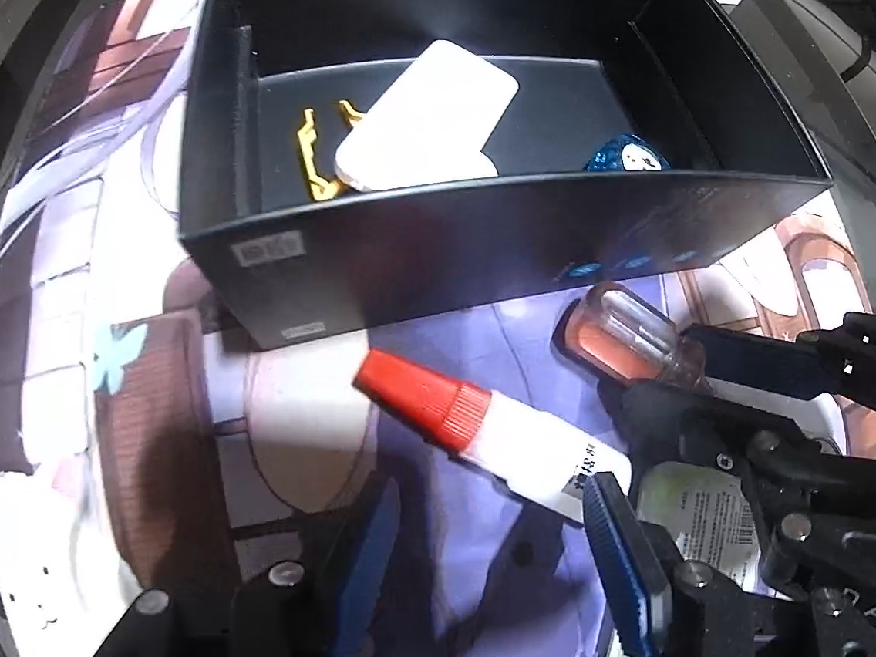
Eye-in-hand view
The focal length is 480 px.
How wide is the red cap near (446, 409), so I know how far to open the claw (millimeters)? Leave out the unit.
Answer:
16
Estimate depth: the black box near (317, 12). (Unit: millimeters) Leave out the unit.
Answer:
130
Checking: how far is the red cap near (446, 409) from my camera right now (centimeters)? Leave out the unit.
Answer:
12.5
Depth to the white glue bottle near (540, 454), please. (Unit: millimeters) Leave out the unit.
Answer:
123
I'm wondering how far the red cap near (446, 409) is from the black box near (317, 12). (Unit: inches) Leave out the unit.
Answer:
5.9
